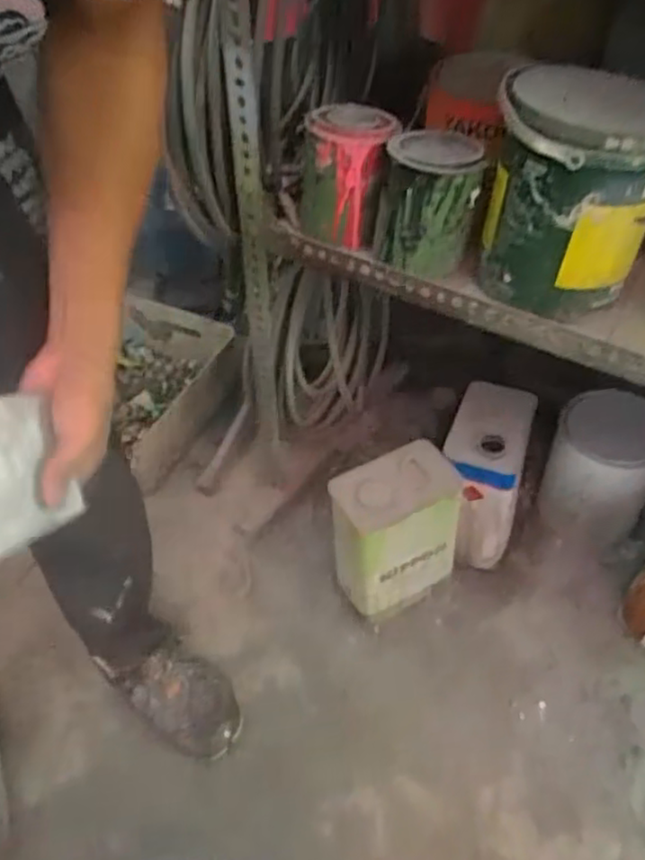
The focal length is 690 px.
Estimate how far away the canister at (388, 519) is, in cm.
98.0
